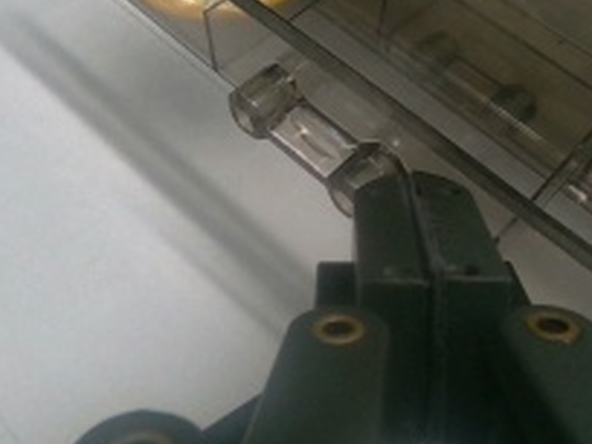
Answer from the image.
A string stretched from pixel (33, 280) to pixel (137, 39) would measure 8.0 centimeters.
The distance from the camera to pixel (509, 387) comes out to 6.5 centimeters.
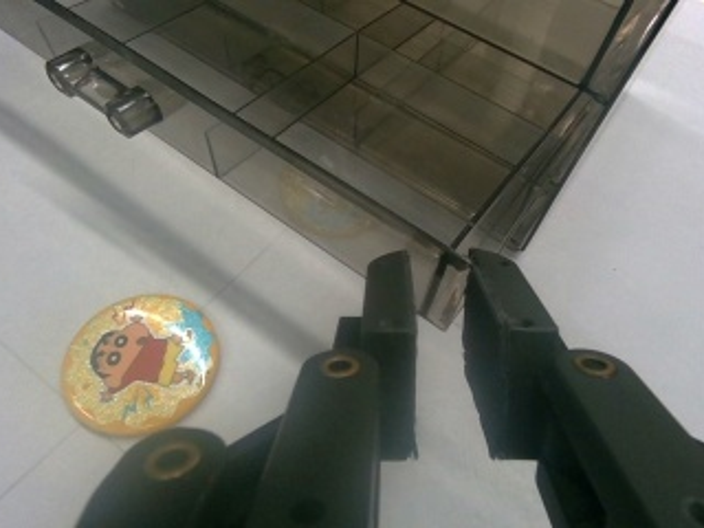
A string stretched from the handle at pixel (95, 91) to pixel (210, 93) would measure 9.4 centimeters.
The distance from the camera to pixel (647, 337) comes out to 16.4 centimeters.
